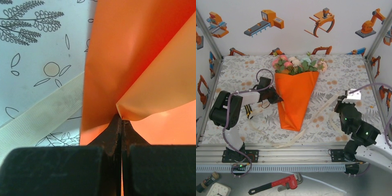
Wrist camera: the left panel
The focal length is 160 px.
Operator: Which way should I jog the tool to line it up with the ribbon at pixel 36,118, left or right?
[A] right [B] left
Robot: B
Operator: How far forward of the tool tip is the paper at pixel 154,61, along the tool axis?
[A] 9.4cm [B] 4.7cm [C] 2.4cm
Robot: C
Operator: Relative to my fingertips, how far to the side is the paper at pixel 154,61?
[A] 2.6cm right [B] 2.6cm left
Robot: A
